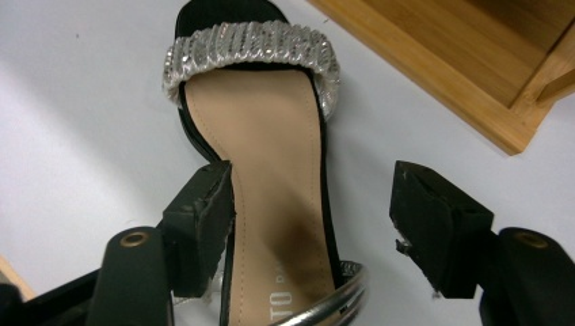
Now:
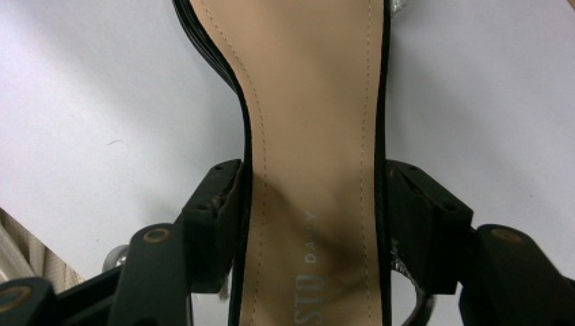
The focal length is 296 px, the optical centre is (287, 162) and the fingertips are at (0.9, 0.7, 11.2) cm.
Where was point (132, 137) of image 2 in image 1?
[145, 217]
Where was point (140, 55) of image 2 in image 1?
[156, 157]
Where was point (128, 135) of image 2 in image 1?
[142, 215]
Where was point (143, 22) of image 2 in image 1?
[160, 136]
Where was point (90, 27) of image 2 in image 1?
[123, 142]
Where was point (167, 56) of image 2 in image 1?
[175, 156]
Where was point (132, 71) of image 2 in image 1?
[149, 169]
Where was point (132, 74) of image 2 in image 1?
[149, 170]
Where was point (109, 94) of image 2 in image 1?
[131, 186]
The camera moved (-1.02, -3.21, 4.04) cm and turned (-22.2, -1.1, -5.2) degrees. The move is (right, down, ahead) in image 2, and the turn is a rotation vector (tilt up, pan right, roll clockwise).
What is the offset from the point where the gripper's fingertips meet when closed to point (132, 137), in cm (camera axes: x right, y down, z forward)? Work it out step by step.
Same point in image 1: (145, 217)
Lens distortion: small
Corrected for the turn = (145, 217) rotated by (22.2, 1.1, 5.2) degrees = (151, 88)
Disparity in y = 88 - 137 = -49 px
Pixels from centre = 88 - 162 = -74 px
Depth = (focal length · move down - pixels from centre · move ahead) / disparity = (296 · (-3.21) - (-74) · 4.04) / (-49) = (-950.16 - (-298.96)) / (-49) = -651.2 / (-49) = 13.3 cm
Right of the camera = (x - centre x) · depth / focal length = (132 - 287) · 13.3 / 296 = -7.0 cm
Down from the camera = (y - centre y) · depth / focal length = (137 - 162) · 13.3 / 296 = -1.1 cm
Offset = (right, down, depth) - fingertips = (-7.0, -1.1, 13.3) - (0.9, 0.7, 11.2) = (-7.9, -1.8, 2.1) cm
Between the fingers? no
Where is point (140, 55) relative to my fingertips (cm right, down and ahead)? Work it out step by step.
Same point in image 1: (156, 157)
Lens distortion: small
Corrected for the turn = (156, 157) rotated by (22.2, 1.1, 5.2) degrees = (157, 23)
Disparity in y = 23 - 55 = -32 px
Pixels from centre = 23 - 162 = -139 px
Depth = (focal length · move down - pixels from centre · move ahead) / disparity = (296 · (-3.21) - (-139) · 4.04) / (-32) = (-950.16 - (-561.56)) / (-32) = -388.6 / (-32) = 12.1 cm
Right of the camera = (x - centre x) · depth / focal length = (140 - 287) · 12.1 / 296 = -6.0 cm
Down from the camera = (y - centre y) · depth / focal length = (55 - 162) · 12.1 / 296 = -4.4 cm
Offset = (right, down, depth) - fingertips = (-6.0, -4.4, 12.1) - (0.9, 0.7, 11.2) = (-6.9, -5.1, 0.9) cm
Between the fingers? no
